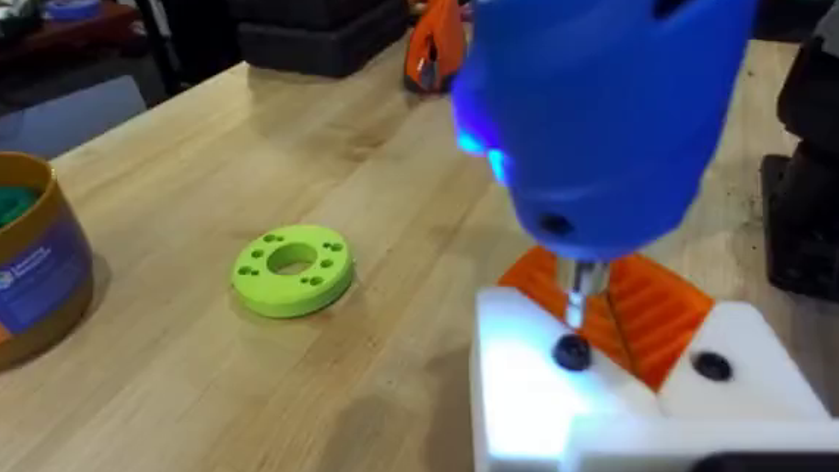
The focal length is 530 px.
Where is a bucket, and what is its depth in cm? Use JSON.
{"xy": [31, 258], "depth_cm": 33.1}
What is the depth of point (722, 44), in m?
0.08
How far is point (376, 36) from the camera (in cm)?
78.4
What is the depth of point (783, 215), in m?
0.45
